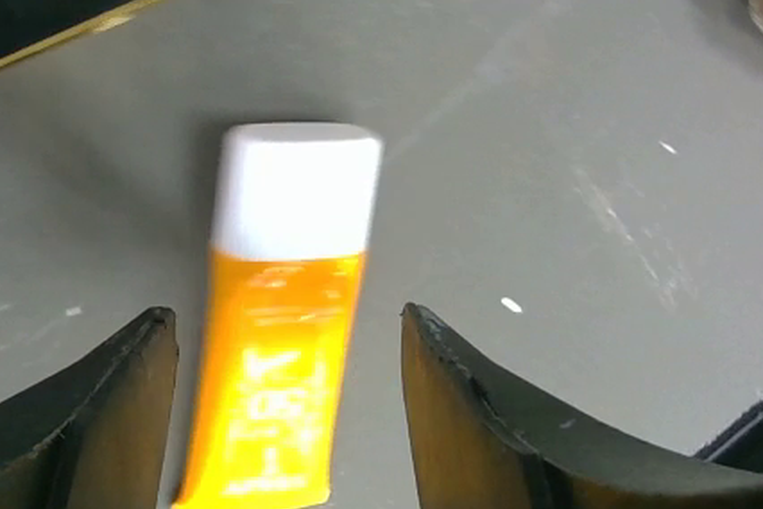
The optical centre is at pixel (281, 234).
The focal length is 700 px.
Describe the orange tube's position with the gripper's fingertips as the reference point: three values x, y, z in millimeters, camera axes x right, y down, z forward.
[-2, 16, 23]
